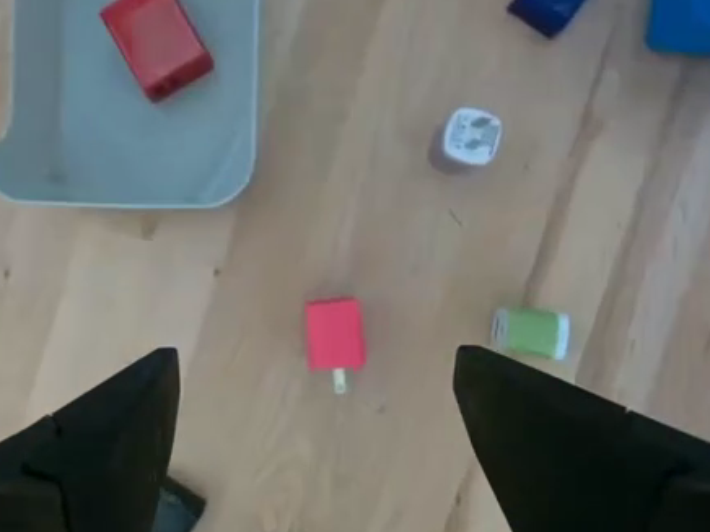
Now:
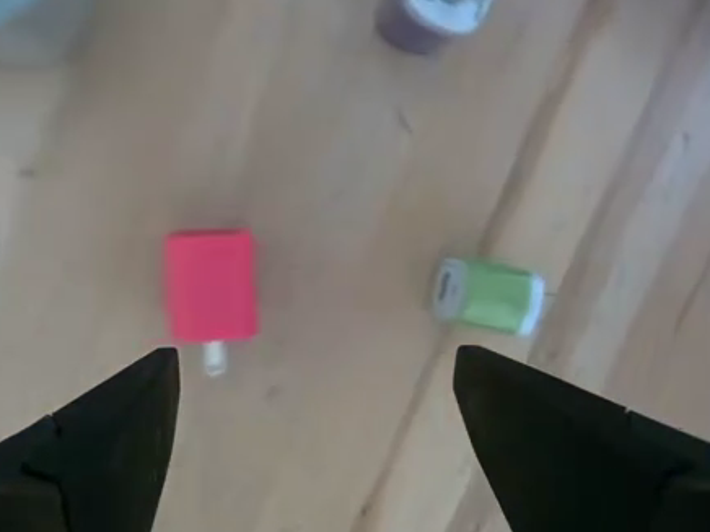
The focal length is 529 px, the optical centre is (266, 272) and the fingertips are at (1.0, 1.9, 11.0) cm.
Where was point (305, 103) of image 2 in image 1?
[385, 215]
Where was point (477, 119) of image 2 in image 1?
[508, 213]
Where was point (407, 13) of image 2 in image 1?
[445, 156]
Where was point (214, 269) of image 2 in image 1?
[336, 322]
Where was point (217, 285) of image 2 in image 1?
[338, 332]
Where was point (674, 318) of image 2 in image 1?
[702, 346]
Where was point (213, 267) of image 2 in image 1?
[335, 321]
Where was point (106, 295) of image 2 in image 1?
[267, 345]
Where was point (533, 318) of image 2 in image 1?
[564, 345]
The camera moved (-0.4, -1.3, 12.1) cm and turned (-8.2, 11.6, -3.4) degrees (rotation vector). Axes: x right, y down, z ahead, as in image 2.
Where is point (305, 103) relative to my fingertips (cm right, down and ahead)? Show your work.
In image 1: (385, 215)
Lens distortion: small
Without the rotation = (385, 215) rotated by (8.2, -11.6, 3.4) degrees = (283, 143)
Parallax in y = 143 − 103 = 40 px
Pixels from centre = 143 − 272 = -129 px
Depth = (focal length × move down − pixels from centre × move ahead) / parallax = (529 × (-1.3) − (-129) × 12.1) / 40 = (-687.7 − (-1560.9)) / 40 = 873.2 / 40 = 21.8 cm
Right of the camera = (x − centre x) × depth / focal length = (305 − 266) × 21.8 / 529 = 1.6 cm
Down from the camera = (y − centre y) × depth / focal length = (103 − 272) × 21.8 / 529 = -7.0 cm
From the fingertips = (right, down, depth) − fingertips = (1.6, -7.0, 21.8) − (1.0, 1.9, 11.0) = (0.6, -8.9, 10.8) cm
Between the fingers? no
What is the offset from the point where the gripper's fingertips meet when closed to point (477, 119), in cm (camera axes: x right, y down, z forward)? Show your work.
In image 1: (508, 213)
Lens distortion: small
Without the rotation = (508, 213) rotated by (8.2, -11.6, 3.4) degrees = (397, 152)
Parallax in x = 397 − 477 = -80 px
Pixels from centre = 397 − 266 = 131 px
Depth = (focal length × move right − pixels from centre × move ahead) / parallax = (529 × (-0.4) − 131 × 12.1) / (-80) = (-211.6 − 1585.1) / (-80) = -1796.7 / (-80) = 22.5 cm
Right of the camera ≈ 9.1 cm
Down from the camera ≈ -6.6 cm
From the fingertips = (right, down, depth) − fingertips = (9.1, -6.6, 22.5) − (1.0, 1.9, 11.0) = (8.1, -8.5, 11.5) cm
Between the fingers? no
